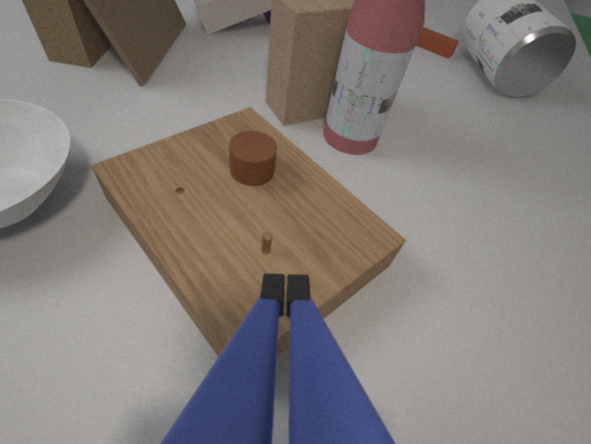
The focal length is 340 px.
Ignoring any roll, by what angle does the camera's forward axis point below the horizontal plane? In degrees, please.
about 50°
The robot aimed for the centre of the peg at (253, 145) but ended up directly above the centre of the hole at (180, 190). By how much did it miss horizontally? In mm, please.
about 48 mm
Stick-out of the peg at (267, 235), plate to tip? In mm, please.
about 14 mm
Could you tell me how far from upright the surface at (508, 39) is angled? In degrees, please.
about 26°
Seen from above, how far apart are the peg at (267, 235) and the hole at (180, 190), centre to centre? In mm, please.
about 66 mm
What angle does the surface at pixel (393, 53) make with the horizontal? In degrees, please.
about 89°
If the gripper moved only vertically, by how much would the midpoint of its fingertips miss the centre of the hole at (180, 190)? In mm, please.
about 103 mm
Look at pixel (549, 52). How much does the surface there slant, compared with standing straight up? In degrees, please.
about 0°
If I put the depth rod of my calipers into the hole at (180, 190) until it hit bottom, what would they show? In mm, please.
about 3 mm
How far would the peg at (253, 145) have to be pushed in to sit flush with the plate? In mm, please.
about 20 mm
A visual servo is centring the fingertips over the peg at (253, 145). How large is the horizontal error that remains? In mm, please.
about 108 mm
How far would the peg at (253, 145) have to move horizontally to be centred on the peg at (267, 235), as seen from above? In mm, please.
about 64 mm
